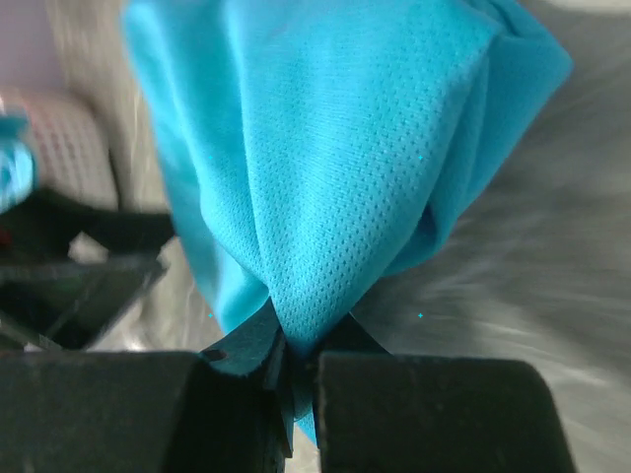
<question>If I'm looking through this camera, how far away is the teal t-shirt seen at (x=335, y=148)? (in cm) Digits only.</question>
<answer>10.5</answer>
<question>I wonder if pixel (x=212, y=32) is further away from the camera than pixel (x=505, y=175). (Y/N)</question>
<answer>Y</answer>
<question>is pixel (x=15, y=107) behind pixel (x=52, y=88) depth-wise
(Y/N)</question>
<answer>N</answer>
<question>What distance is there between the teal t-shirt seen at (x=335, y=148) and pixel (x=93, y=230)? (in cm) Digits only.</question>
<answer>26.9</answer>
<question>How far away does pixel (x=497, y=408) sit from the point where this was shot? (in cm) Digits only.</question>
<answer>3.0</answer>
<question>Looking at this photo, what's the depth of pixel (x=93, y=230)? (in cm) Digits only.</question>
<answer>30.0</answer>
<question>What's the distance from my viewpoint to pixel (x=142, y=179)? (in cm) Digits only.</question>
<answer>39.1</answer>
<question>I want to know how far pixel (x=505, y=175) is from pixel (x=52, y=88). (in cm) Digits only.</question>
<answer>63.3</answer>
